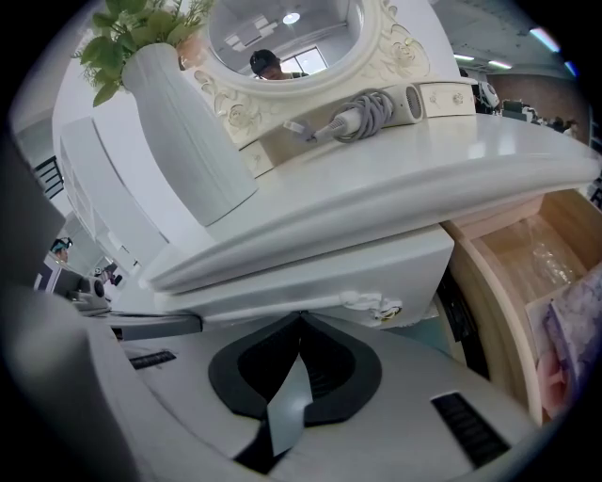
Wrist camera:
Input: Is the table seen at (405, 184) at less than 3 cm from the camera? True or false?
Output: False.
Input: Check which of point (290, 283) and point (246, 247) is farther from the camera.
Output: Point (290, 283).
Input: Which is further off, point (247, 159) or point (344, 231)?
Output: Point (247, 159).
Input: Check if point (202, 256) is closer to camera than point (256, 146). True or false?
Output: True.
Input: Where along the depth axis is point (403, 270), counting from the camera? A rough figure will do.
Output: 8 cm.
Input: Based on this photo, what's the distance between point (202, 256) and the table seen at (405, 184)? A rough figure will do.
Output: 13 cm.
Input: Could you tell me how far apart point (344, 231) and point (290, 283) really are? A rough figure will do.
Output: 6 cm.
